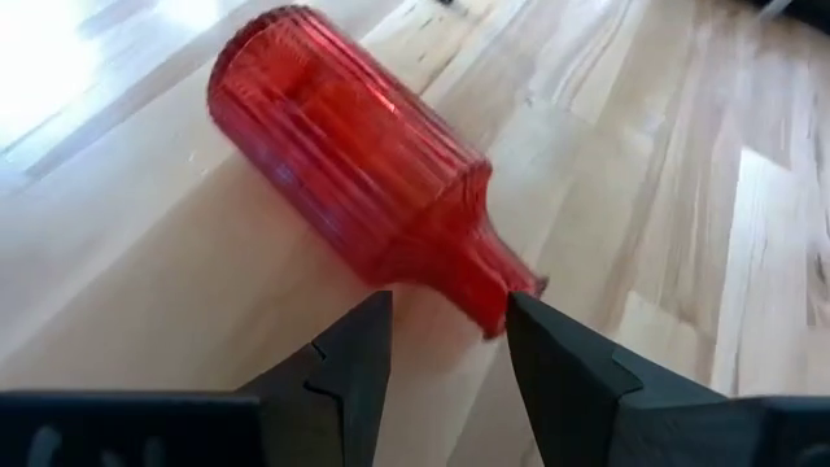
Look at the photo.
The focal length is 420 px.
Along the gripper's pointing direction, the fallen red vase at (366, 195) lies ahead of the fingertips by 2.4 centimetres.
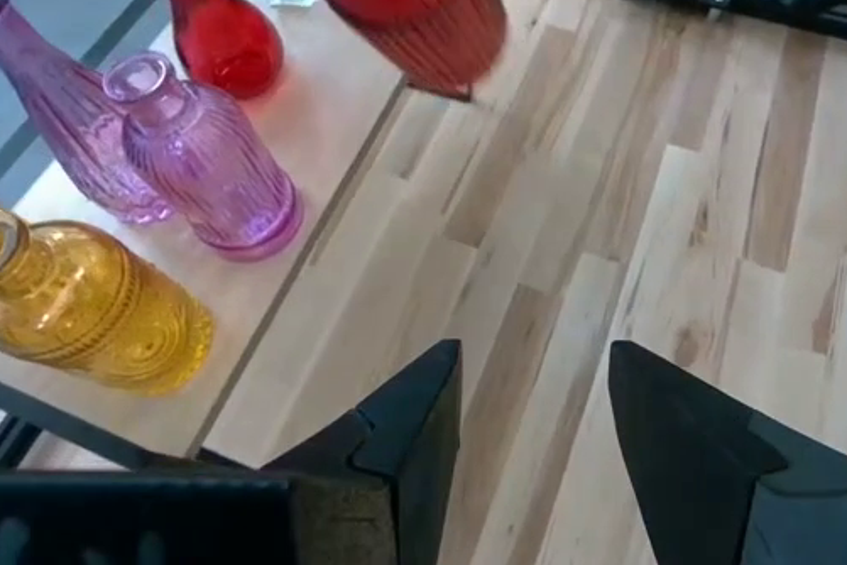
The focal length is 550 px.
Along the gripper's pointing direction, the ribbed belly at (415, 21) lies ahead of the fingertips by 12.4 centimetres.
